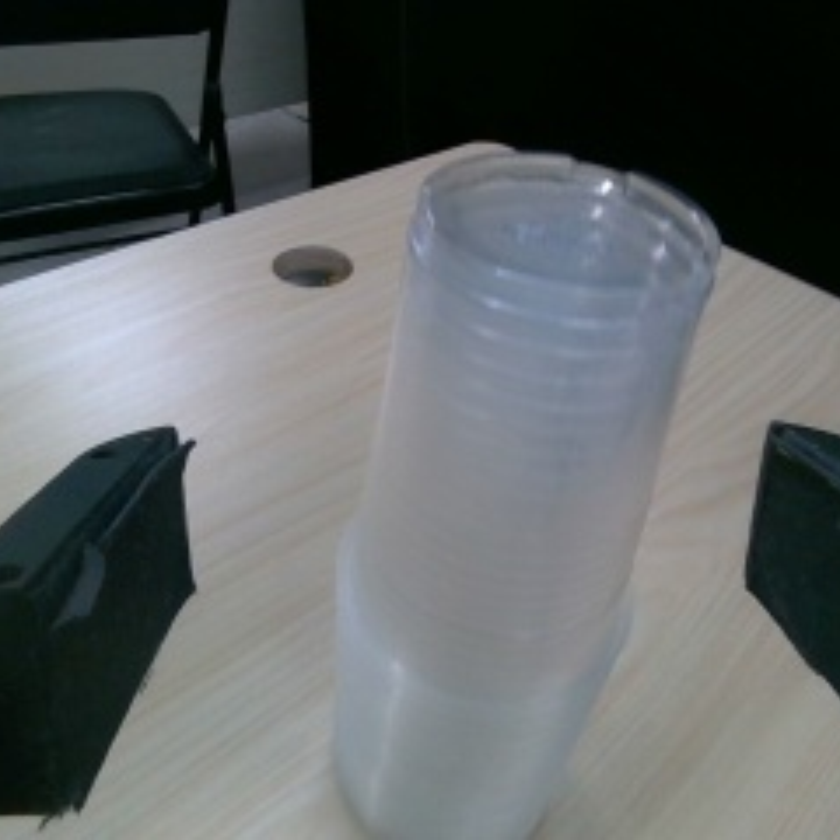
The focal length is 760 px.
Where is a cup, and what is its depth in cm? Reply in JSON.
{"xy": [561, 253], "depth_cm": 12.1}
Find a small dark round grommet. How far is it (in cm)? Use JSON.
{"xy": [316, 267], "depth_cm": 46.5}
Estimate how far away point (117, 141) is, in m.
1.111
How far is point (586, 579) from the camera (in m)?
0.148
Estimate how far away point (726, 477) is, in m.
0.354
